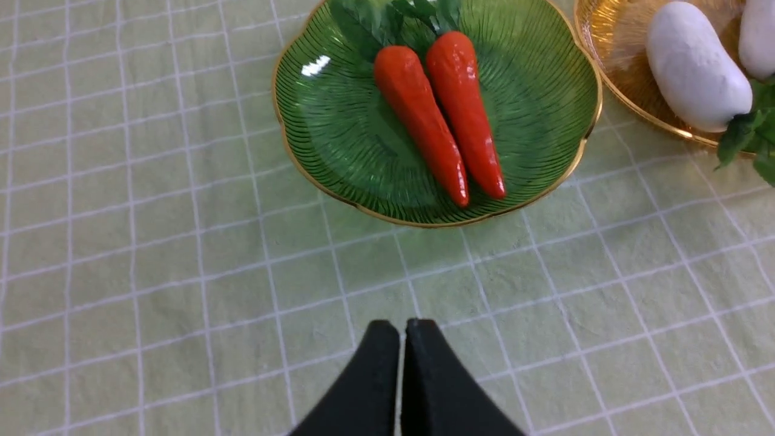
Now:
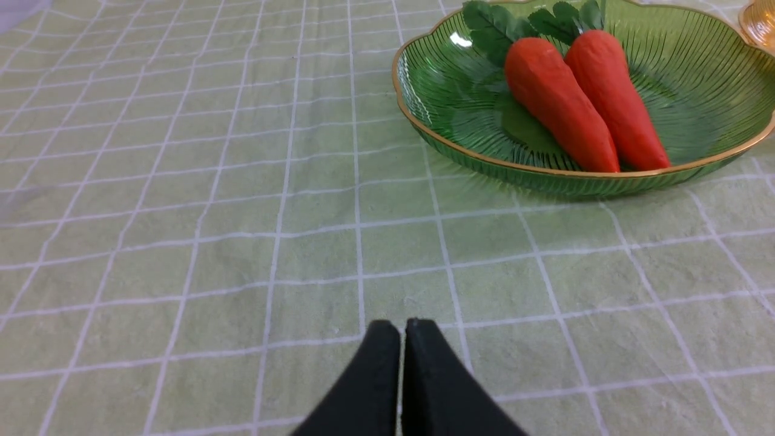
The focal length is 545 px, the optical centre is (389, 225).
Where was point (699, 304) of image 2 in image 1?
[516, 310]
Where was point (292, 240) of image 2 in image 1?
[215, 282]
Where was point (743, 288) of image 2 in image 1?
[547, 294]
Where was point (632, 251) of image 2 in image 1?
[475, 265]
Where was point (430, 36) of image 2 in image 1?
[302, 38]
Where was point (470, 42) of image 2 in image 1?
[341, 38]
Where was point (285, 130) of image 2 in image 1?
[182, 149]
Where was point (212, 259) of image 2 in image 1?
[152, 310]
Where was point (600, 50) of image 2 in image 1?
[455, 63]
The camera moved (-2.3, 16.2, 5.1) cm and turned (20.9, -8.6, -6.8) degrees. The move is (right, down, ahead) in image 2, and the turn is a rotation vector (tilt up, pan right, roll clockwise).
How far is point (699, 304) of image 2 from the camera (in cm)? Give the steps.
In image 1: (516, 310)
Lens distortion: small
Corrected for the turn = (516, 310) rotated by (-20.9, 8.6, 6.8) degrees = (606, 572)
Shift in y = 572 - 304 = 268 px
Pixels from centre = 572 - 225 = 347 px
Depth = (focal length * move down - pixels from centre * move ahead) / shift = (545 * 16.2 - 347 * 5.1) / 268 = (8829 - 1769.7) / 268 = 7059.3 / 268 = 26.3 cm
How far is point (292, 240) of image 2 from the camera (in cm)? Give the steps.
In image 1: (215, 282)
Lens distortion: small
Corrected for the turn = (215, 282) rotated by (-20.9, 8.6, 6.8) degrees = (271, 475)
Shift in y = 475 - 240 = 235 px
Pixels from centre = 475 - 225 = 250 px
Depth = (focal length * move down - pixels from centre * move ahead) / shift = (545 * 16.2 - 250 * 5.1) / 235 = (8829 - 1275) / 235 = 7554 / 235 = 32.1 cm
